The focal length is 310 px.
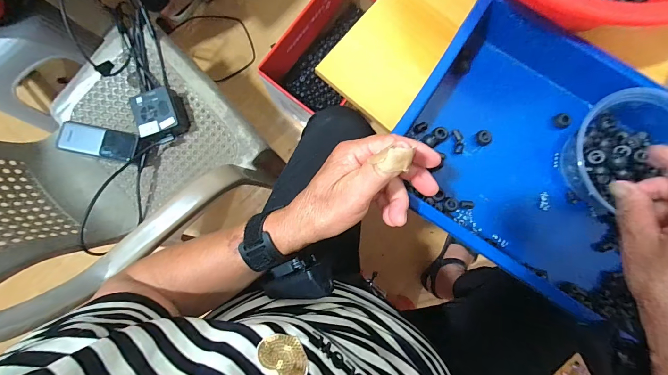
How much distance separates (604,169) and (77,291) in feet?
1.957

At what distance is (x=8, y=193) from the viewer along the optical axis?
47.3cm

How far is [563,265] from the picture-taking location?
0.367 meters

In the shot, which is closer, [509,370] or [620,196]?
[620,196]

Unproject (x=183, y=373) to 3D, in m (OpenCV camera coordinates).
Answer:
(-0.084, 0.104, 0.172)

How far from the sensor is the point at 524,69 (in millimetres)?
380

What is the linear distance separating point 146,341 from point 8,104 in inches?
34.58

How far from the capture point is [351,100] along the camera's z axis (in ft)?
1.257

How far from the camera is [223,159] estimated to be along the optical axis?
566mm

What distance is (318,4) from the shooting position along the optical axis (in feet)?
2.437

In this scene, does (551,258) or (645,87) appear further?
(551,258)

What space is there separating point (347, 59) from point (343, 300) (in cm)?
28.7

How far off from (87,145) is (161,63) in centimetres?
20.0

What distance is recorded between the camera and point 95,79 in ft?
1.904

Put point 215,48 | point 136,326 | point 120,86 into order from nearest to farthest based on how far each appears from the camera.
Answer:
point 136,326 < point 120,86 < point 215,48

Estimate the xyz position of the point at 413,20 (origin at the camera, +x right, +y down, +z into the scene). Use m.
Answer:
(0.102, -0.213, 0.392)

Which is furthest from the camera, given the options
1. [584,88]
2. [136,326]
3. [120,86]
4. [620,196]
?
[120,86]

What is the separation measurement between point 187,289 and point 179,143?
0.383 metres

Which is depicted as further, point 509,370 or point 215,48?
point 215,48

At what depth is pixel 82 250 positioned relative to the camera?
1.533ft

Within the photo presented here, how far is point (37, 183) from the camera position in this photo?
522mm

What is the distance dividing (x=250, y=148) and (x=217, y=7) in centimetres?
62.1

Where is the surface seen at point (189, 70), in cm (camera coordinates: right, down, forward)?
(-27.6, -22.3, 58.8)
